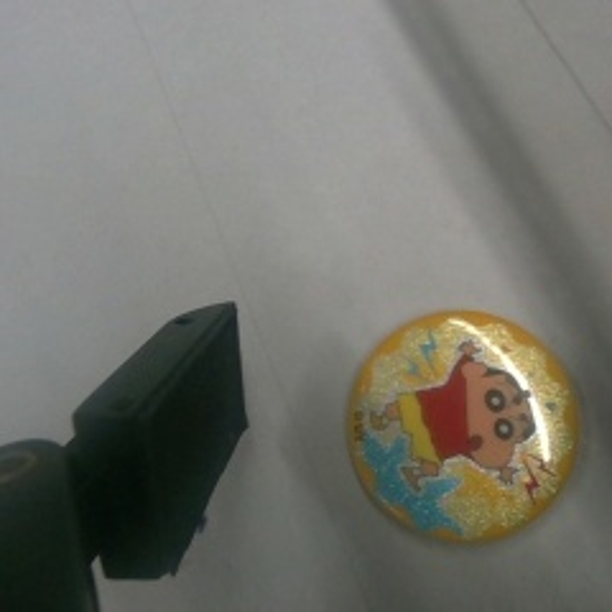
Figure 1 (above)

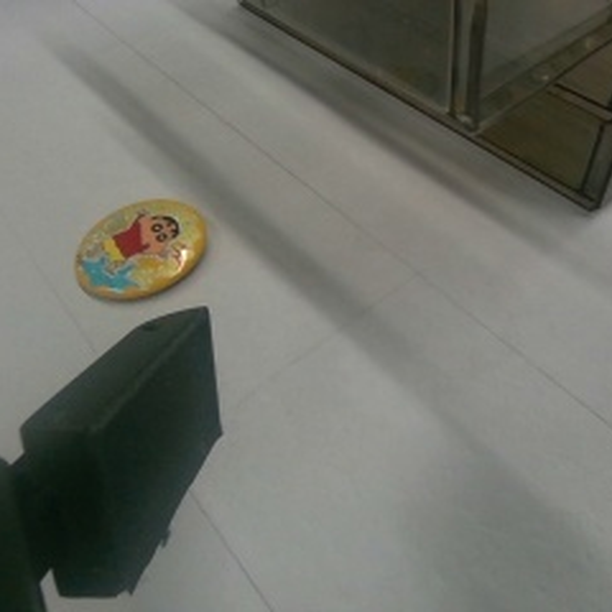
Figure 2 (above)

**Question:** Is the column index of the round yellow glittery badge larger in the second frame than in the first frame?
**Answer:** no

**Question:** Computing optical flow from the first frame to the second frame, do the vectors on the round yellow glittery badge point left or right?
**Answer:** left

